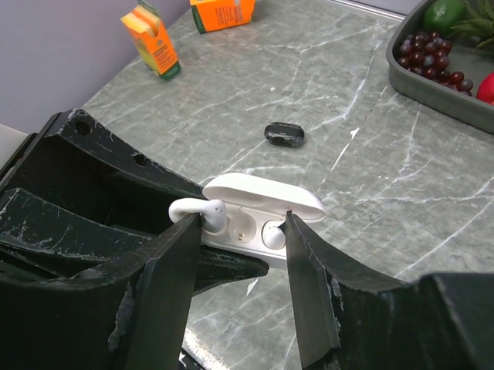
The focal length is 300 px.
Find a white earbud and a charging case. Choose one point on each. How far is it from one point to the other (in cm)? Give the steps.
White earbud: at (273, 237), depth ≈ 15.2 cm
Charging case: at (256, 200), depth ≈ 15.2 cm
Offset across the image ≈ 2.0 cm
Depth offset = 15.2 − 15.2 = 0.0 cm
Distance = √(offset across the image² + depth offset²) = √(2.0² + 0.0²) = 2.0 cm
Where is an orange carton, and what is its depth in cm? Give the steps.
Position in the image: (213, 15)
Opposite edges: (194, 16), (251, 16)
Apparent size = 251 − 194 = 57 px
Real size ≈ 12.4 cm
Distance from the camera = focal length × real size ÷ apparent size = 300 × 12.4 ÷ 57 = 65.3 cm
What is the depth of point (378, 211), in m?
0.443
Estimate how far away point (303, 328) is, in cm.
9.7
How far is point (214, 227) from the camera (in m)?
0.150
